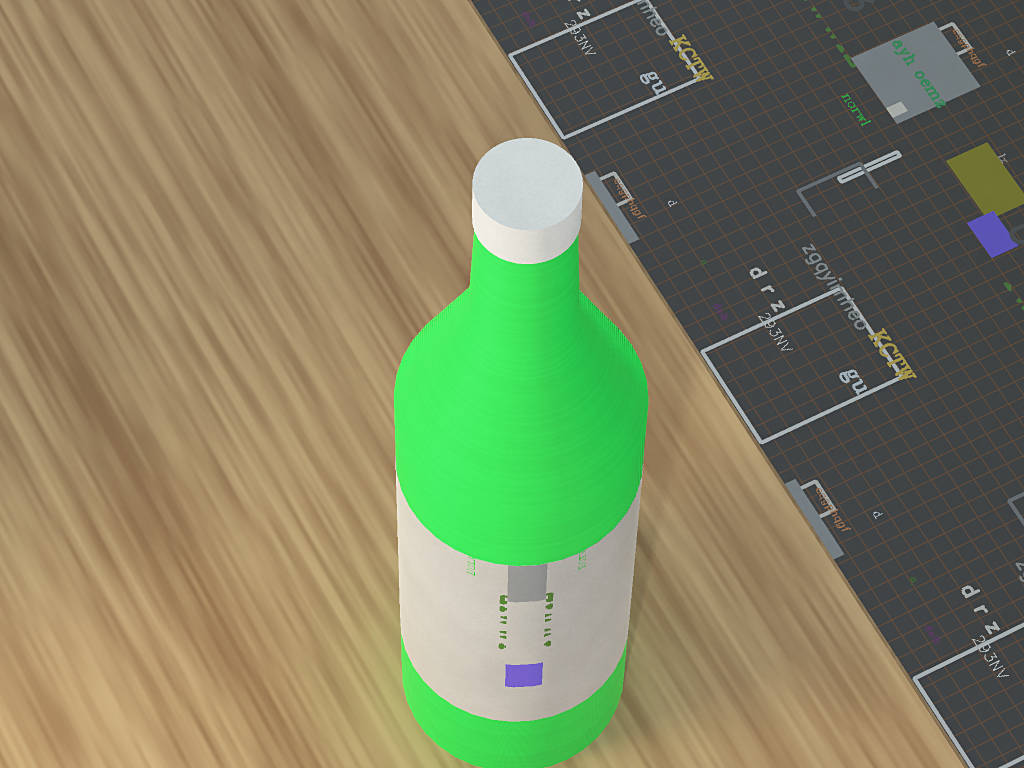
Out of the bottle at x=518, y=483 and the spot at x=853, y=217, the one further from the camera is the spot at x=853, y=217.
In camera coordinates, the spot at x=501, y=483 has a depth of 1068 mm.
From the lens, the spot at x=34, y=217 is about 1343 mm away.
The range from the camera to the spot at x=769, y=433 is 2201 mm.
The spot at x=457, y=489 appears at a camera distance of 1074 mm.
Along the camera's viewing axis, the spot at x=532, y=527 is 1083 mm out.
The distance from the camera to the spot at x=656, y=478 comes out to 1291 mm.
